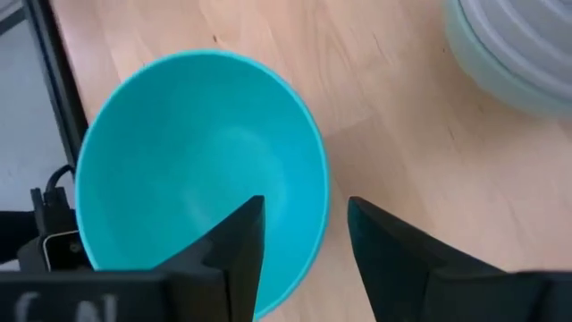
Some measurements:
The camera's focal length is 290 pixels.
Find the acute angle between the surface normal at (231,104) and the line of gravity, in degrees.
About 61°
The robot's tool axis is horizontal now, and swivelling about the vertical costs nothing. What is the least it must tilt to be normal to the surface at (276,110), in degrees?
About 24°
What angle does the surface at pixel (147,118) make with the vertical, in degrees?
About 24°
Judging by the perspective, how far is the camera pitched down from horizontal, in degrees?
About 77°
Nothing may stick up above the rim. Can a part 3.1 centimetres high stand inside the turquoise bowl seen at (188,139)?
Yes
